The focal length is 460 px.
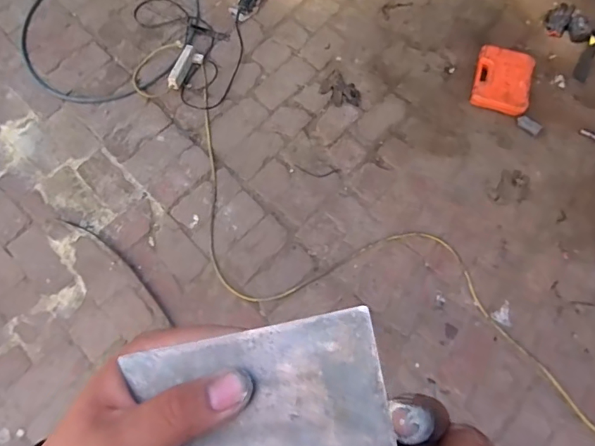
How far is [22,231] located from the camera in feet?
4.886

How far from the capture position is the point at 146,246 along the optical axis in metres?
1.495

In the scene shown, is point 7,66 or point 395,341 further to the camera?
point 7,66

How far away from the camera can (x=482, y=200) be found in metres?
1.535

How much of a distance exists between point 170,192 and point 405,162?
80.0 centimetres

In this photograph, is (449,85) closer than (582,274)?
No

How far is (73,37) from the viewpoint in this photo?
1660 millimetres

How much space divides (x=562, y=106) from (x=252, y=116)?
1096 millimetres

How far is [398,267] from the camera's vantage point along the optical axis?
4.888 ft

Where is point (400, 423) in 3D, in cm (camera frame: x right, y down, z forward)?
(4.1, 8.0, 19.0)

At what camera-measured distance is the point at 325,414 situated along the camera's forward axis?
0.209m

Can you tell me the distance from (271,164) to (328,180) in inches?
7.89

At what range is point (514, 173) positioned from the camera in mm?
1569

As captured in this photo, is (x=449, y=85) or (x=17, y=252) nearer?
(x=17, y=252)

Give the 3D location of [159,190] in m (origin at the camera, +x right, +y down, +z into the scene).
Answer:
(-0.460, -0.112, 1.537)

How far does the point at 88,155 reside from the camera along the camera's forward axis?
156.7cm

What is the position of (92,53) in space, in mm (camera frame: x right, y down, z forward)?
(-747, -620, 1650)

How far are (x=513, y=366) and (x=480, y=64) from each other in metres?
1.015

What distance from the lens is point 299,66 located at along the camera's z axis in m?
1.662

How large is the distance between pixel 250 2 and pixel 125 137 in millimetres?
682

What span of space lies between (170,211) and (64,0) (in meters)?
0.933
